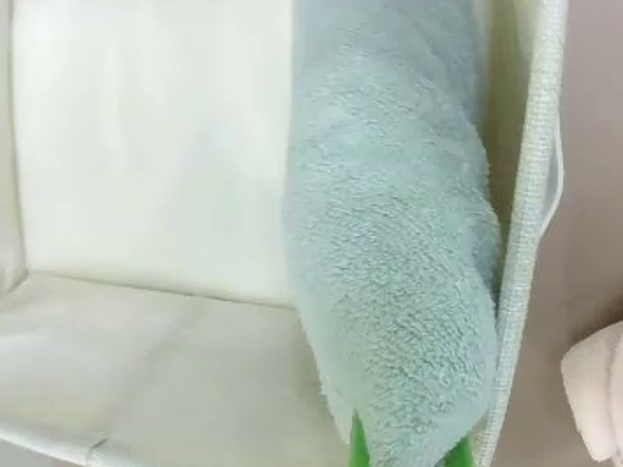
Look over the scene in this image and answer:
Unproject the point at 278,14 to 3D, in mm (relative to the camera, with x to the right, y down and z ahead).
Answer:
(-16, -104, 291)

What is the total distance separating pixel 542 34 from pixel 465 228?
52 millimetres

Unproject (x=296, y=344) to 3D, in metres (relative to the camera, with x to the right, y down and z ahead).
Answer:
(-0.007, 0.052, 0.294)

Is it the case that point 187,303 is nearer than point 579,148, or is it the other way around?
point 579,148

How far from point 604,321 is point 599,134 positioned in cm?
9.5

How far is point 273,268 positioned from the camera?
32.9 cm

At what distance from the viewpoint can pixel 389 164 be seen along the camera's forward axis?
167mm

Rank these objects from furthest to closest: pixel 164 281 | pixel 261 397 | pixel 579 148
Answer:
1. pixel 164 281
2. pixel 579 148
3. pixel 261 397

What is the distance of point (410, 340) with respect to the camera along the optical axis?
0.134m

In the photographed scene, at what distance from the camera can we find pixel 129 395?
25.1 cm

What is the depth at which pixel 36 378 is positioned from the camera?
0.256 meters

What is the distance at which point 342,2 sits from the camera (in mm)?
218

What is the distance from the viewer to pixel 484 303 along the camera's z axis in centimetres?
14.0

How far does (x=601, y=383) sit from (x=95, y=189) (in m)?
0.273

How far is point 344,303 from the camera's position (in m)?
0.148

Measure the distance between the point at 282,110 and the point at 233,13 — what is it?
0.176ft

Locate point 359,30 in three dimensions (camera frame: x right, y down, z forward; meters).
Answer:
(0.016, -0.067, 0.205)

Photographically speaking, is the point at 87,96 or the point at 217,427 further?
the point at 87,96

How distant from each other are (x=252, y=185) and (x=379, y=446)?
0.691 ft

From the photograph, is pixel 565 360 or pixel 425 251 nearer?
pixel 425 251

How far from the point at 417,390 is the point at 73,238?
274 mm

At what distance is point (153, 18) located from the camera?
1.001 ft

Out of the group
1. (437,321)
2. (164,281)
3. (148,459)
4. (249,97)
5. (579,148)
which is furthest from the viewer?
(164,281)
